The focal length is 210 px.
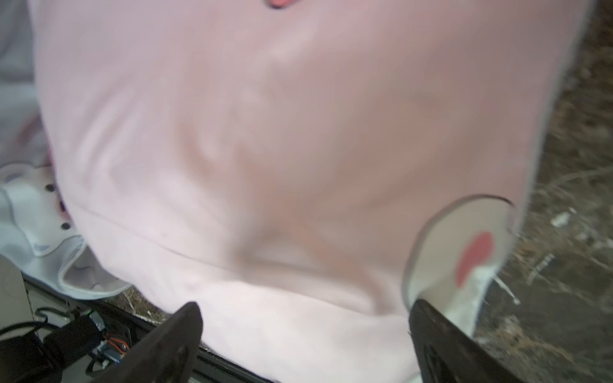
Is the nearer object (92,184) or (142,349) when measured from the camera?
(142,349)

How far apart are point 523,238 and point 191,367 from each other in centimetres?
22.9

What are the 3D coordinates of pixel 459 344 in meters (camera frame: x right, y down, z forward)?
(0.049, 0.045, 0.067)

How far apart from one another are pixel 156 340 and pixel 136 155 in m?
0.085

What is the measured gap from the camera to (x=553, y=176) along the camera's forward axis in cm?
15.1

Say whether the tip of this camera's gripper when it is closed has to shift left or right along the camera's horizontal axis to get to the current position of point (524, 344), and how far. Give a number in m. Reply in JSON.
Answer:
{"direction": "right", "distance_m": 0.179}

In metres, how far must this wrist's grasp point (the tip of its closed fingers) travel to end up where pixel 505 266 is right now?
0.176

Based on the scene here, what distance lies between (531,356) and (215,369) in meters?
0.371

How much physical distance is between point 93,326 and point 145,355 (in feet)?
1.676

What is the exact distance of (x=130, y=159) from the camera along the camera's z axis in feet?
0.373

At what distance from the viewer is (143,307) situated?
36.1 centimetres

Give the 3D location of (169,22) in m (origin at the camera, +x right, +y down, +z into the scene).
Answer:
(-0.070, -0.081, 0.110)

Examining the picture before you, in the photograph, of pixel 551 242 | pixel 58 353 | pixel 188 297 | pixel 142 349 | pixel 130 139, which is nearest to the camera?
pixel 142 349

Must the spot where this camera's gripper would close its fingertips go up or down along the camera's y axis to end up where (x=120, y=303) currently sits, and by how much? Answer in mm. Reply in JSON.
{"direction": "down", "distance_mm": 138}

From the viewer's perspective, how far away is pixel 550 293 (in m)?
0.163

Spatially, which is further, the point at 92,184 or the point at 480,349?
the point at 92,184

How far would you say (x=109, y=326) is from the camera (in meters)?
0.393

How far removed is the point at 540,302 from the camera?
16.7cm

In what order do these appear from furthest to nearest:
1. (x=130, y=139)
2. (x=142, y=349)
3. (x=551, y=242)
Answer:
(x=551, y=242) → (x=130, y=139) → (x=142, y=349)

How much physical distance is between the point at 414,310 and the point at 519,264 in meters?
0.141

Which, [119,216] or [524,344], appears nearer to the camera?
[119,216]

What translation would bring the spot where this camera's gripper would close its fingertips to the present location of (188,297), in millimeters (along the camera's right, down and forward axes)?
(-73, 11, 39)

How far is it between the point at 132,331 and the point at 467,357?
0.507m

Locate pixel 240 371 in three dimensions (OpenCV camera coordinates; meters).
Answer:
(-0.090, 0.235, 0.299)

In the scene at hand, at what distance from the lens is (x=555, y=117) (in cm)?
14.5

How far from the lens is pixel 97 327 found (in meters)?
0.397

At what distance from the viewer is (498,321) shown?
179 mm
